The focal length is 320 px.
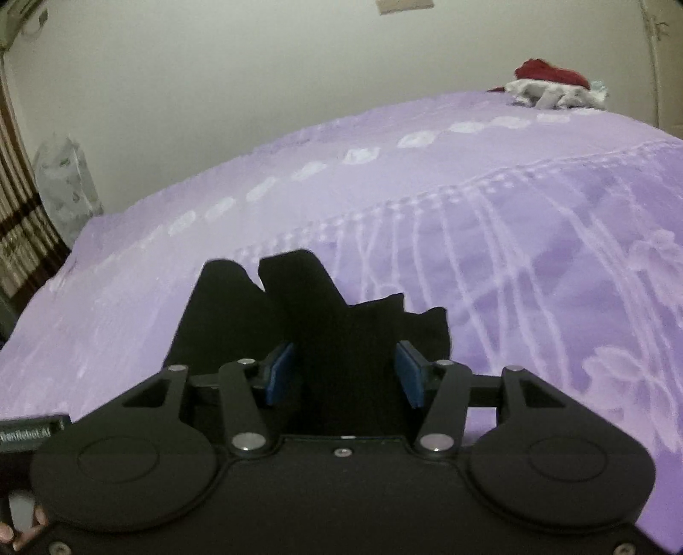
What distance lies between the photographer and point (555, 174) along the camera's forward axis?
28.5cm

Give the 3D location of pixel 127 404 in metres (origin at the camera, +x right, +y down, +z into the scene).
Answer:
(-0.056, 0.033, 0.063)

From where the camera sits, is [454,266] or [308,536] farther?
[454,266]

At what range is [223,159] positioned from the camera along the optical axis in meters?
1.31

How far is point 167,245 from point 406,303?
0.46 metres

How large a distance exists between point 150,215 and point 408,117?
70.0 cm

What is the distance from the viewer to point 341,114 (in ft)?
4.03

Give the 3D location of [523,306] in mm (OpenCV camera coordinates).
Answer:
(121, 19, 189)

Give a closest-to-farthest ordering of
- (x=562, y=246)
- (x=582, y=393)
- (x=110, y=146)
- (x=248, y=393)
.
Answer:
(x=248, y=393)
(x=582, y=393)
(x=562, y=246)
(x=110, y=146)

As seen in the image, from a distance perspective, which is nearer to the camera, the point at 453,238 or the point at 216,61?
the point at 453,238

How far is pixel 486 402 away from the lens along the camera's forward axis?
3.34 inches

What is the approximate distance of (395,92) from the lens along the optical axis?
116.7 centimetres

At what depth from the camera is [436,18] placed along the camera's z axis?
0.96 meters

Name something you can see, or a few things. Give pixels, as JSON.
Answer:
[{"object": "black garment", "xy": [307, 299]}]

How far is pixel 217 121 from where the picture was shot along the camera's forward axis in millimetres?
1213

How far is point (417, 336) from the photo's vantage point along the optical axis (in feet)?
0.61

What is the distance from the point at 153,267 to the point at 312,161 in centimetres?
34.1

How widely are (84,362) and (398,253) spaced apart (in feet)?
1.35
